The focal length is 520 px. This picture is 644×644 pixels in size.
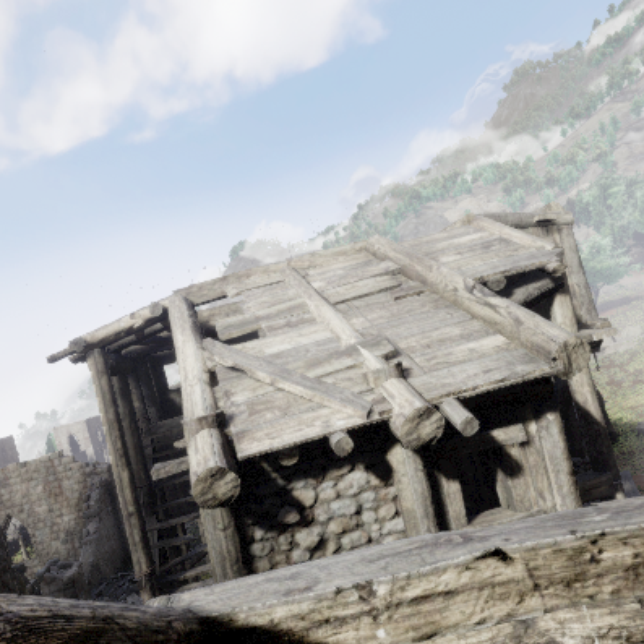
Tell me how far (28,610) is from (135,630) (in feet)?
2.09

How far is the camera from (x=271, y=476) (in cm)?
658

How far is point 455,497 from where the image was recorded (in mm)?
7149

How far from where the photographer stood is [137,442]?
12974 mm

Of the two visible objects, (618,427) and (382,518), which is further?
(618,427)

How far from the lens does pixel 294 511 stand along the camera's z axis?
6.47 m

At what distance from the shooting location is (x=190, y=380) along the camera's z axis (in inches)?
304

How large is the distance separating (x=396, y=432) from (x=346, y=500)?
49.5 inches

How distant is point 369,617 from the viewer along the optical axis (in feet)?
8.67

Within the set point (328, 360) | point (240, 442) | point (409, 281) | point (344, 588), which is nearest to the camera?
point (344, 588)

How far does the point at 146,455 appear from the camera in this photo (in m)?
14.6

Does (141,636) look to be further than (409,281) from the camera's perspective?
No

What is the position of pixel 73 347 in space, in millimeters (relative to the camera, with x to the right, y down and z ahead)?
(-5386, 531, 10744)

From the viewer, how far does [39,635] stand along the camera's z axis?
125 cm

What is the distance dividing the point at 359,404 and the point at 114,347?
8.87 meters

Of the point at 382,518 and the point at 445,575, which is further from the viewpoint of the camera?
the point at 382,518

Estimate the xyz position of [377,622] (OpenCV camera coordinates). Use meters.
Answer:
(0.30, 1.60, 2.64)

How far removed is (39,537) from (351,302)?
27.5 metres

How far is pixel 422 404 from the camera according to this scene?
6249mm

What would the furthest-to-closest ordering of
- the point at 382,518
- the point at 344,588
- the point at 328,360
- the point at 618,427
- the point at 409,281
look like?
the point at 618,427 → the point at 409,281 → the point at 328,360 → the point at 382,518 → the point at 344,588

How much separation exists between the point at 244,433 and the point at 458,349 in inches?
131

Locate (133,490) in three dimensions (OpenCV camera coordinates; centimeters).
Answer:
(-415, 371, 1071)

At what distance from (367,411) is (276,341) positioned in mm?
2834
